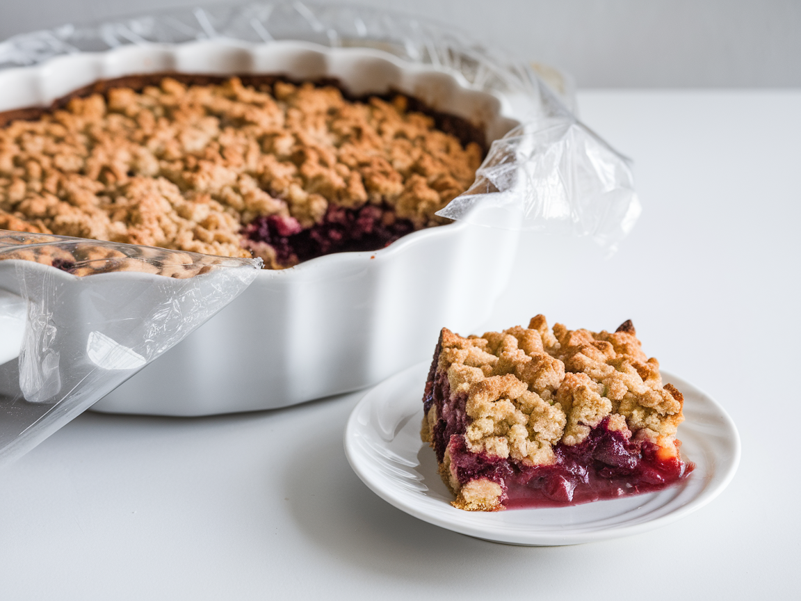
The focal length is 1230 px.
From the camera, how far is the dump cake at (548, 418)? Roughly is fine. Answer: About 52 cm
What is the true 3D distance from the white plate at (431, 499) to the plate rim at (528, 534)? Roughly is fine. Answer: About 5 cm
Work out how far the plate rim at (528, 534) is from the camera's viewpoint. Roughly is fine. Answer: About 49 cm
